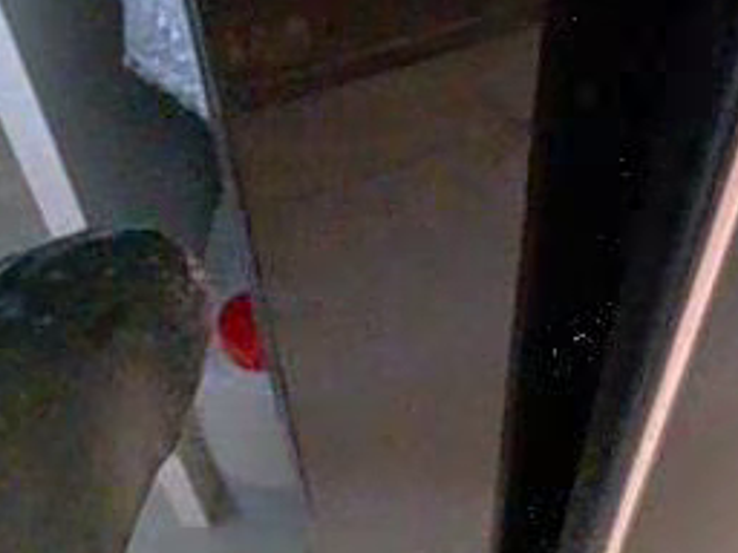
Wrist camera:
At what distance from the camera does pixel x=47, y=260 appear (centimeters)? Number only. 9.0
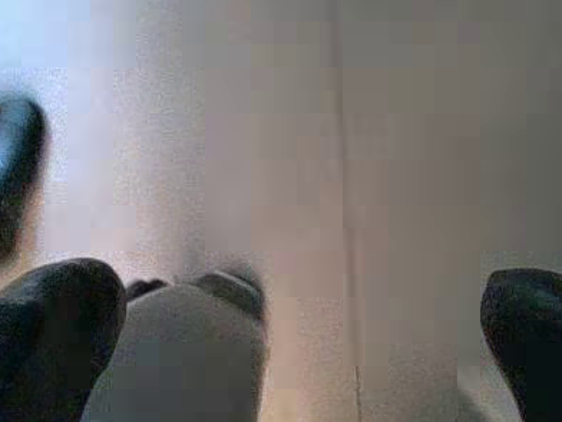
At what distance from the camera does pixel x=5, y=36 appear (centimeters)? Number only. 58.7
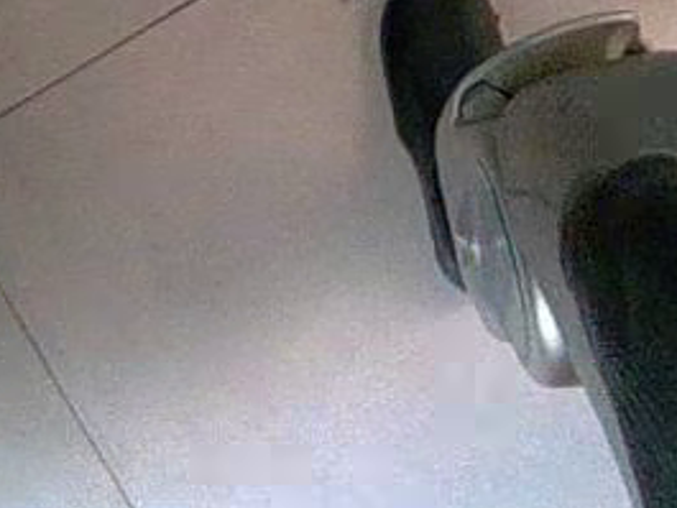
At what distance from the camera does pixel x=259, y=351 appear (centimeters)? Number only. 66.6
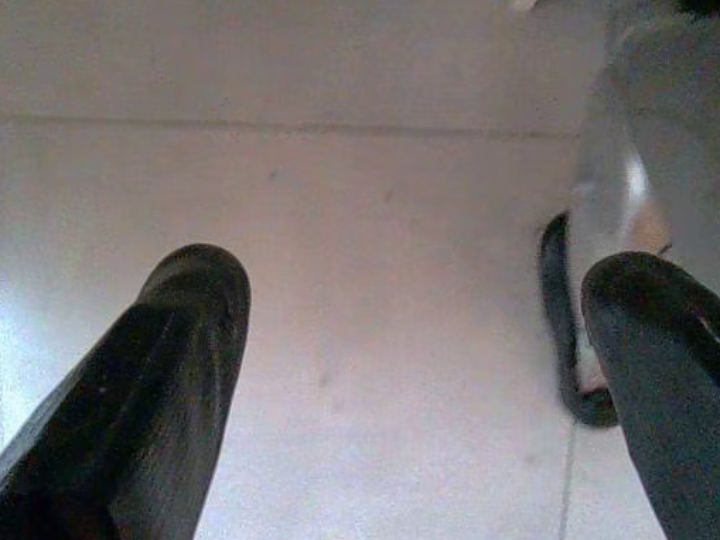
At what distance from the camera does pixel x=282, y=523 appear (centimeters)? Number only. 58.4
